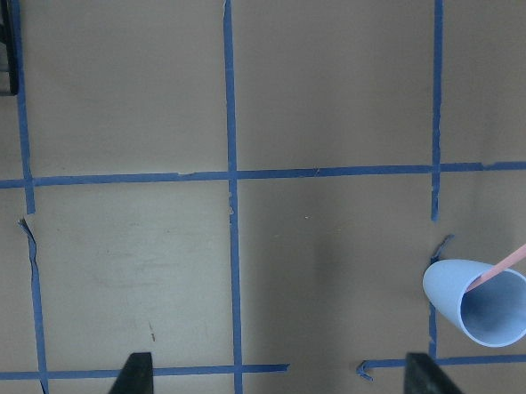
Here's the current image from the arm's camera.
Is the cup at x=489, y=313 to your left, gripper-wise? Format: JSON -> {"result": false}
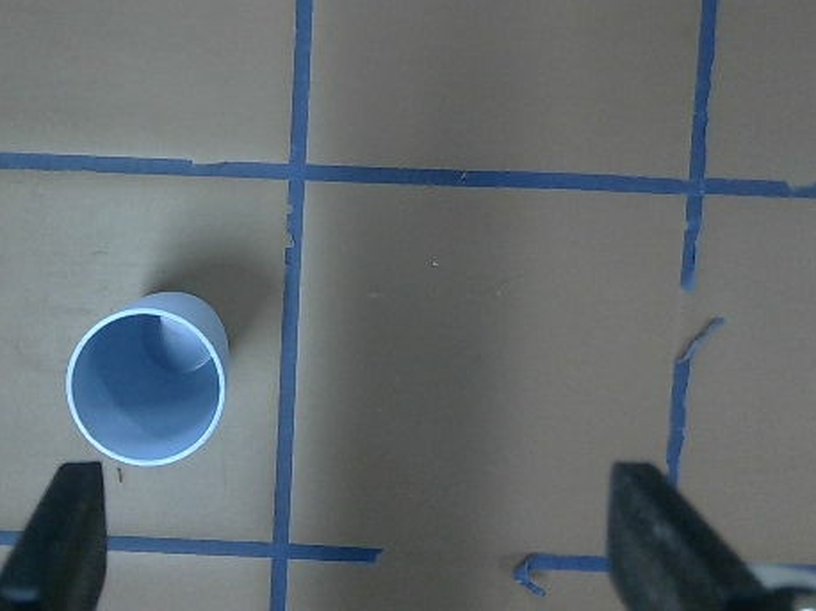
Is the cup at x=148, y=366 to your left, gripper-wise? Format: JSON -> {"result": true}
